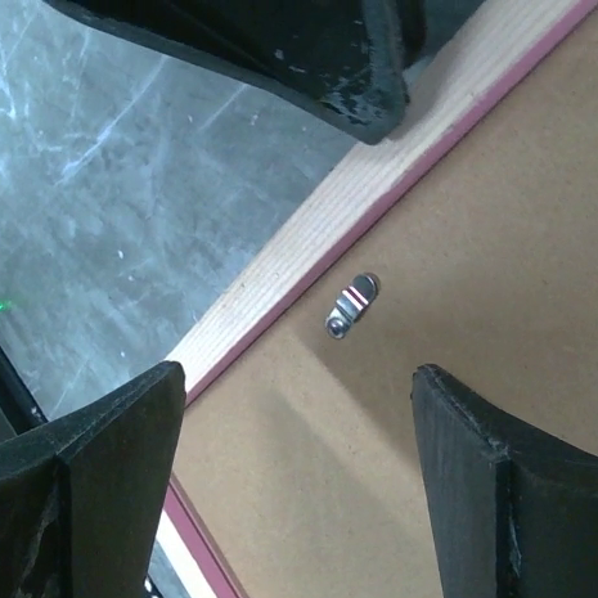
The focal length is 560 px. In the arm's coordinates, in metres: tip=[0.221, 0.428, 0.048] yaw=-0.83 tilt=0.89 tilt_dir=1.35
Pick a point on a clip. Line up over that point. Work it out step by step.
Clip: at (353, 305)
Where the gripper would land: (345, 357)
Offset right in the image ≈ 0.004 m
Offset up in the image ≈ 0.016 m
Image right, in the arm's axes = (cos(yaw), sin(yaw)) = (cos(-0.83), sin(-0.83)) = (0.675, -0.738)
Image up, in the arm's axes = (-sin(yaw), cos(yaw)) = (0.738, 0.675)
Move = offset right × image right + offset up × image up = 0.004 × (0.675, -0.738) + 0.016 × (0.738, 0.675) = (0.015, 0.008) m
Target = tip + move = (0.221, 0.428) + (0.015, 0.008) = (0.236, 0.436) m
Length of the move = √(0.015² + 0.008²) = 0.017 m
Lined up already (within 0.02 m)? 0.017 < 0.02, so yes
